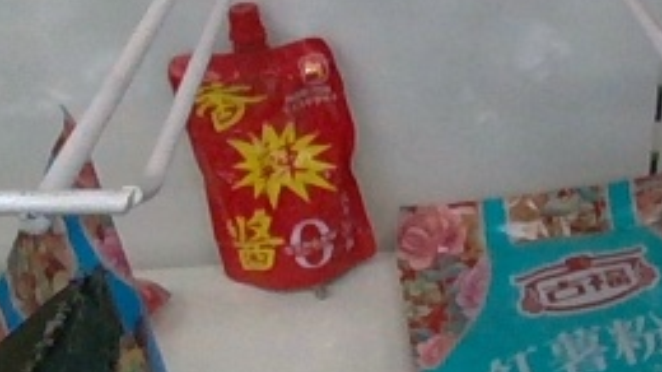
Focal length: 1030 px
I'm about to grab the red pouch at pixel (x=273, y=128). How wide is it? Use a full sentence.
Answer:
The width of the red pouch at pixel (x=273, y=128) is 9.1 cm.
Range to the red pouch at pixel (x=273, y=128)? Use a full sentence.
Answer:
The depth of the red pouch at pixel (x=273, y=128) is 58.4 cm.
